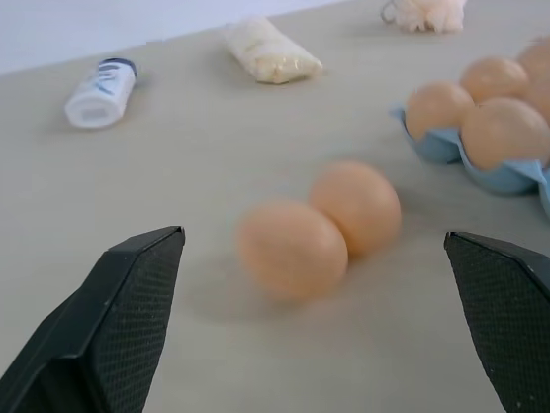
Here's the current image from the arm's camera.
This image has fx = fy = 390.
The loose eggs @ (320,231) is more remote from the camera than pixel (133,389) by 8 centimeters.
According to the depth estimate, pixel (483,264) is 8 centimeters from the camera.
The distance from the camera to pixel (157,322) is 8 centimeters.
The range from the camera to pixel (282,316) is 16 centimeters.
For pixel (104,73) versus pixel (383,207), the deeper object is pixel (104,73).
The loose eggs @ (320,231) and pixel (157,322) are 8 centimeters apart.
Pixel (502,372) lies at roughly 7 centimeters from the camera.
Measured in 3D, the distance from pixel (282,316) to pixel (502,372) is 10 centimeters.
